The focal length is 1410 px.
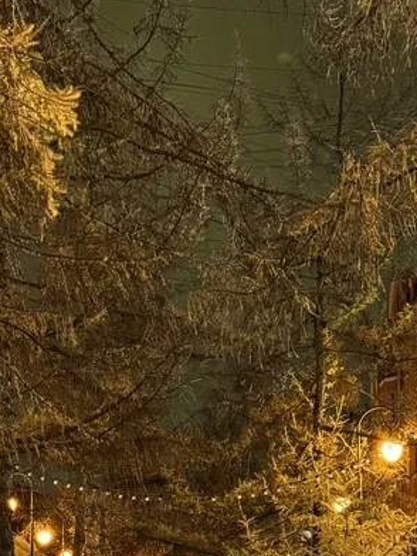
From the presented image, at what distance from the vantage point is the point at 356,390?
3434 centimetres

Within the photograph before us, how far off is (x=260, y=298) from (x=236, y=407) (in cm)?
3451

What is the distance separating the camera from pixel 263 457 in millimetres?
46093

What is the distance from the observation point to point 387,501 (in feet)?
105

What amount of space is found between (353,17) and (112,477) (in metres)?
12.1

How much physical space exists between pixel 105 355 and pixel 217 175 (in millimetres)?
7185

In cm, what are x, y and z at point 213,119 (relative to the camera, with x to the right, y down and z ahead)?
(4, -130, 1176)

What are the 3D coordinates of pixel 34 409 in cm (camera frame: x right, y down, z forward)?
(-182, 137, 1465)

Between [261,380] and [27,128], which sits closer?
[27,128]

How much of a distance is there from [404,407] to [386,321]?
2.22m

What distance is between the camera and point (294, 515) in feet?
98.6

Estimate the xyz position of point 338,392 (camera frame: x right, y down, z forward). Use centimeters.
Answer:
(313, 276, 3398)

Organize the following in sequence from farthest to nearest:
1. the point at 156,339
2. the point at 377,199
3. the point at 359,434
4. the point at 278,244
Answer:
the point at 359,434, the point at 156,339, the point at 377,199, the point at 278,244

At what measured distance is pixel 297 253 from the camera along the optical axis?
1194cm

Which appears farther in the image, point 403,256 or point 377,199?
point 403,256

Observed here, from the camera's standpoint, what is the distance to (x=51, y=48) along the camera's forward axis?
1162 cm

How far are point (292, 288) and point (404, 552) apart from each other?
60.3ft

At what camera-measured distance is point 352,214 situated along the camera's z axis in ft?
42.8

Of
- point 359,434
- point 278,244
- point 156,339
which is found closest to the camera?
point 278,244

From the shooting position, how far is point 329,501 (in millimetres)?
28734

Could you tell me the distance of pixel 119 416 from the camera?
54.1ft

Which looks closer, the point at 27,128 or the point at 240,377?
the point at 27,128

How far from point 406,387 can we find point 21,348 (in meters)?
35.4
